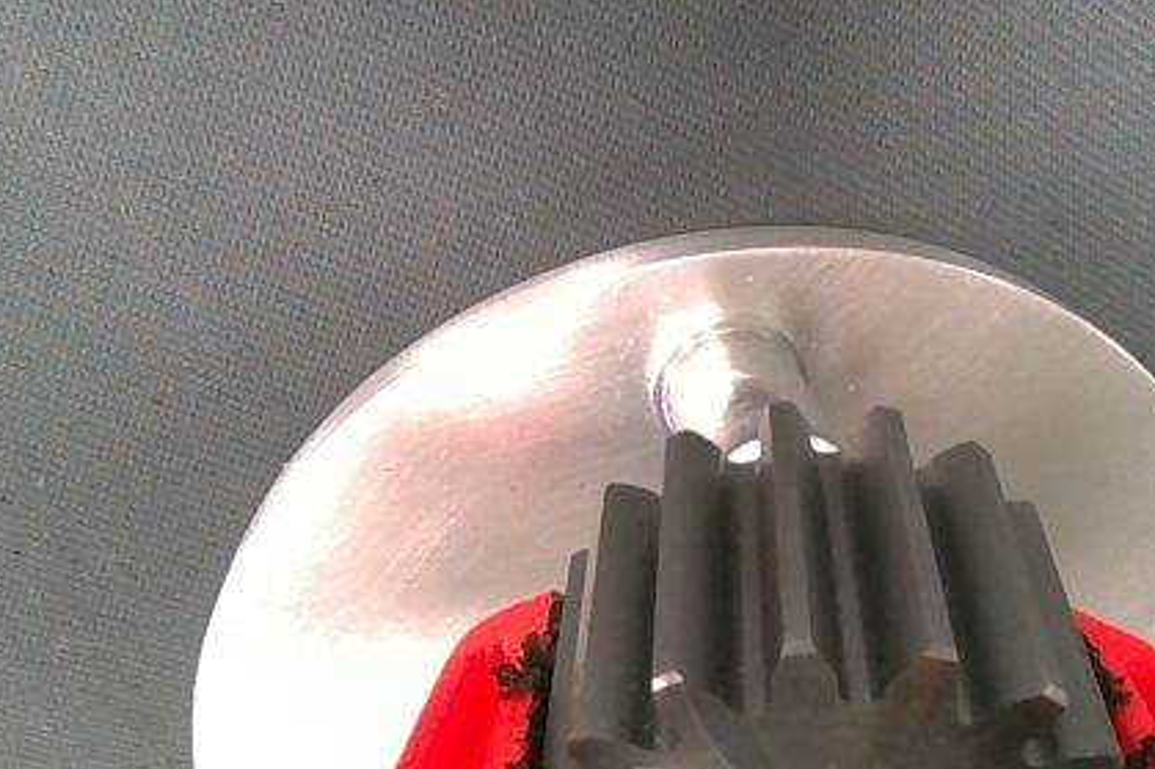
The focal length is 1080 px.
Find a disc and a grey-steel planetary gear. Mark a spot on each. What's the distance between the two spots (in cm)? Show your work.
Disc: pixel (439, 503), depth ≈ 11.5 cm
Grey-steel planetary gear: pixel (831, 737), depth ≈ 7.1 cm
Difference in the image plane ≈ 3.8 cm
Depth difference = 11.5 − 7.1 = 4.4 cm
Straight-line distance = √(difference in the image plane² + depth difference²) = √(3.8² + 4.4²) = 5.8 cm
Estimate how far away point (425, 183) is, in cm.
10.6
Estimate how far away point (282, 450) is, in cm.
11.7
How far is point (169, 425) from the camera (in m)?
0.113
